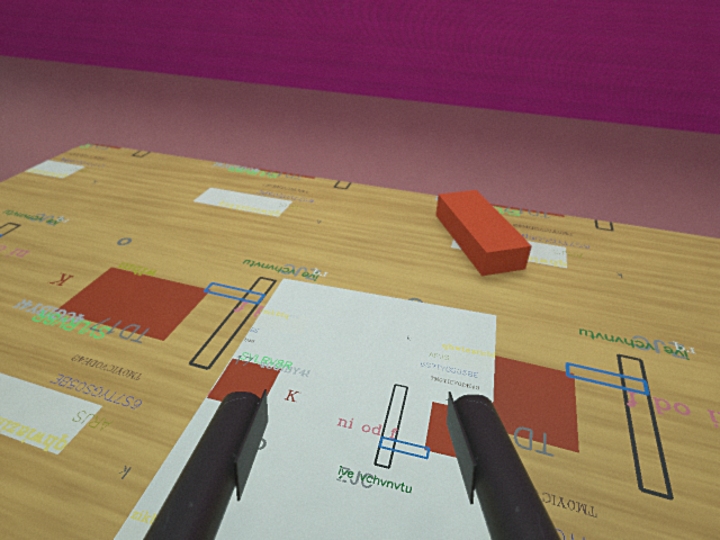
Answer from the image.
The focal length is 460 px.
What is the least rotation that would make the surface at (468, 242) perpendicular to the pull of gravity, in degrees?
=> 89°
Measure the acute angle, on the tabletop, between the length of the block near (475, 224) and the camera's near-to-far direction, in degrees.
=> 14°
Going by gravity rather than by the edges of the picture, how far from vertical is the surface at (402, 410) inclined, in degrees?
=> 90°
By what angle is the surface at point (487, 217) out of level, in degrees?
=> 0°
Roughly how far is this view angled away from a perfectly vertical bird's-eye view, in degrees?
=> 53°
